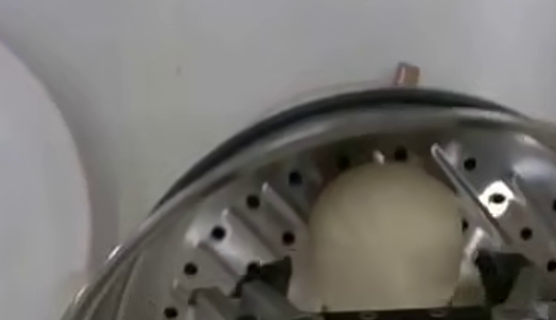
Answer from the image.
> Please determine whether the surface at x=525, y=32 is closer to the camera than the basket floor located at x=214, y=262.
No
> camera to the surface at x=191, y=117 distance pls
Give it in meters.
It's roughly 0.38 m from the lens.
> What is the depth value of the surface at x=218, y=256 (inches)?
Somewhere near 10 in.
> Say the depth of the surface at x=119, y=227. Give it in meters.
Its depth is about 0.40 m.
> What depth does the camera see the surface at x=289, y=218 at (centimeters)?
Looks like 26 cm.
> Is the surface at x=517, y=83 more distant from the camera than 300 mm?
Yes
